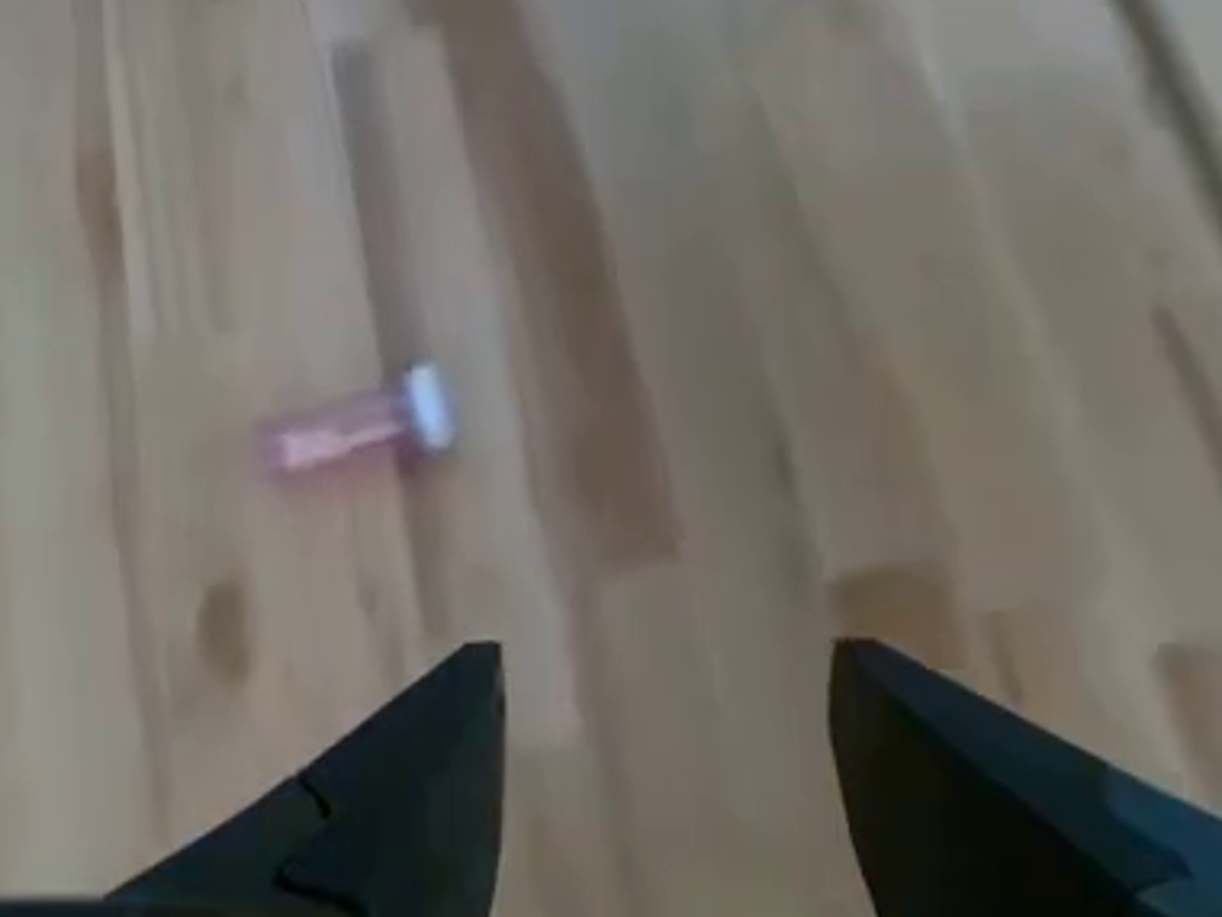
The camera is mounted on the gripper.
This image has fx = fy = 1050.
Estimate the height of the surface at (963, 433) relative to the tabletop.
0.0 centimetres.
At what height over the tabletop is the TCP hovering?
22.5 centimetres.
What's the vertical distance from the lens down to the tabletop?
33.5 centimetres.
